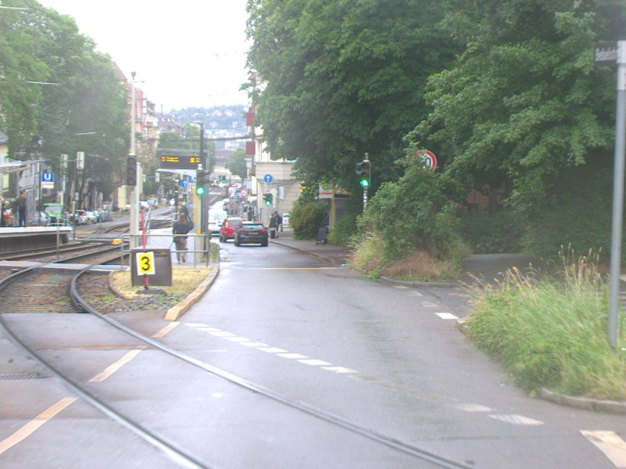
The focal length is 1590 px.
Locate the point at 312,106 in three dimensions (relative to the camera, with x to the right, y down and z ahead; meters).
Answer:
(-0.01, -4.35, 54.44)

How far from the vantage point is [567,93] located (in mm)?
30113

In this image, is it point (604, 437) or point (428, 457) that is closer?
point (428, 457)

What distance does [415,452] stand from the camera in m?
9.65

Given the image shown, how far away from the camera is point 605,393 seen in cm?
1218

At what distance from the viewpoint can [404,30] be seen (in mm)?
49984

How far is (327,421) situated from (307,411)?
32 cm

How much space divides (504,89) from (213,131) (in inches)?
1505

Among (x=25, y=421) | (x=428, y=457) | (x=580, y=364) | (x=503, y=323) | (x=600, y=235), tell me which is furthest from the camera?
(x=600, y=235)

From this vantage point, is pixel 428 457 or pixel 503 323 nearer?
pixel 428 457

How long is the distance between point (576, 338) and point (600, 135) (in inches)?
636

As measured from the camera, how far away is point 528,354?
14805 millimetres

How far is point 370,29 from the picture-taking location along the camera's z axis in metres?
50.7

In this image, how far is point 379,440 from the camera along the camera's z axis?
394 inches

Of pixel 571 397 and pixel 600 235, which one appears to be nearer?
pixel 571 397

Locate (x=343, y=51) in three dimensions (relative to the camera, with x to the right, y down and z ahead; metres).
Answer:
(1.00, -5.91, 51.64)

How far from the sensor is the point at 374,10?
50601 millimetres

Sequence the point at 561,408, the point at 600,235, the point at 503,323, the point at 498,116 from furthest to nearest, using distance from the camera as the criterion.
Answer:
the point at 498,116, the point at 600,235, the point at 503,323, the point at 561,408

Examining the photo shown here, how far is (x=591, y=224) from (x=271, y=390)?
63.9ft

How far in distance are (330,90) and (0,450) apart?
4452 cm

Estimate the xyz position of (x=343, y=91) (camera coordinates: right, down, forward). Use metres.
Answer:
(1.02, -4.79, 53.75)

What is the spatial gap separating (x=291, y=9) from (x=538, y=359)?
43189mm

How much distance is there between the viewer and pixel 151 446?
9896 millimetres
